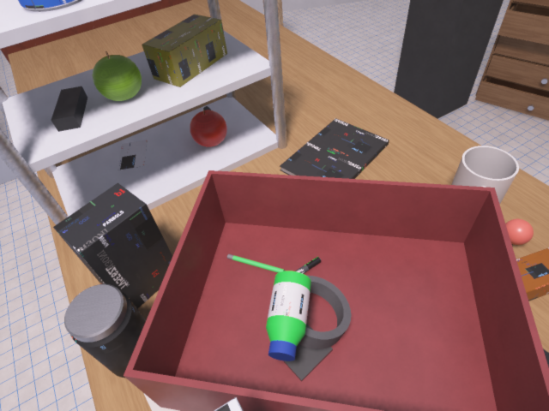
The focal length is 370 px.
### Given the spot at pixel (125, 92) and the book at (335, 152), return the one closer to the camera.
the spot at pixel (125, 92)

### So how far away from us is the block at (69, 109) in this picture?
roughly 56.4cm

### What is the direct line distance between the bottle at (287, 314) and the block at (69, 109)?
roughly 44.6cm

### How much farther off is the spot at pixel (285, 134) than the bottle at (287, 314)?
roughly 33.2cm

